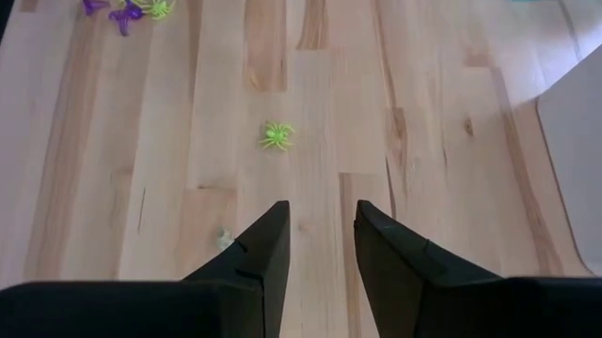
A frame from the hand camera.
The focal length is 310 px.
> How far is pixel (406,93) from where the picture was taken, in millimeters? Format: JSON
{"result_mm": 295}
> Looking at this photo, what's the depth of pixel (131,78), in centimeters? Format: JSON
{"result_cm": 28.5}
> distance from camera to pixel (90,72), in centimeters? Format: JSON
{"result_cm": 28.5}
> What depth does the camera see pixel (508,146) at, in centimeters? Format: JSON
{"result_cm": 28.3}
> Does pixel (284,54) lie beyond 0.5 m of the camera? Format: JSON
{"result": false}
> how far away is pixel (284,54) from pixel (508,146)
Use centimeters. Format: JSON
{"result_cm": 23.0}
